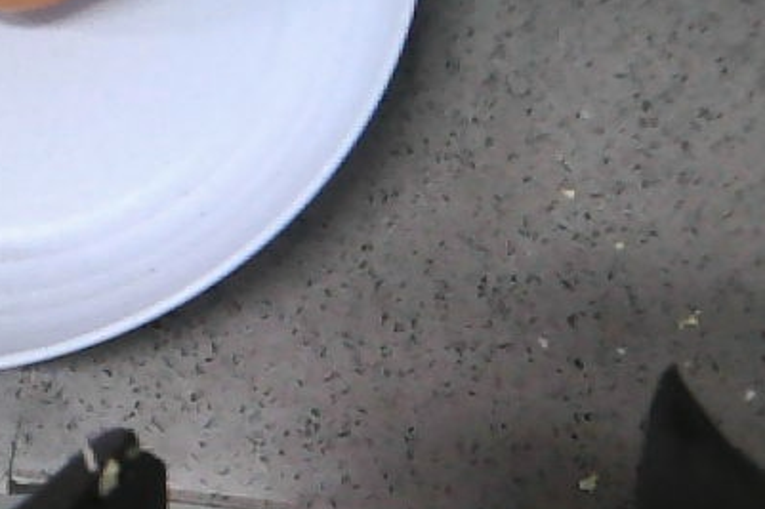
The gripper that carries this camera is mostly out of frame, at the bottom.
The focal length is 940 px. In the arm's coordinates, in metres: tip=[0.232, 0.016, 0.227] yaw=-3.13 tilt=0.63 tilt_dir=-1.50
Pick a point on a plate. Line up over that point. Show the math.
Plate: at (4, 189)
Going straight down, the gripper lands at: (422, 494)
Error right in the image ≈ -0.109 m
Error up in the image ≈ 0.080 m
Image right, in the arm's axes = (cos(yaw), sin(yaw)) = (cos(-3.13), sin(-3.13)) = (-1.000, -0.012)
Image up, in the arm's axes = (-sin(yaw), cos(yaw)) = (0.012, -1.000)
Move = error right × image right + error up × image up = -0.109 × (-1.000, -0.012) + 0.080 × (0.012, -1.000) = (0.110, -0.079) m
Target = tip + move = (0.232, 0.016) + (0.110, -0.079) = (0.342, -0.063) m
Length of the move = √(0.110² + (-0.079)²) = 0.135 m
Lined up already (within 0.02 m)? 0.135 ≥ 0.02, so no
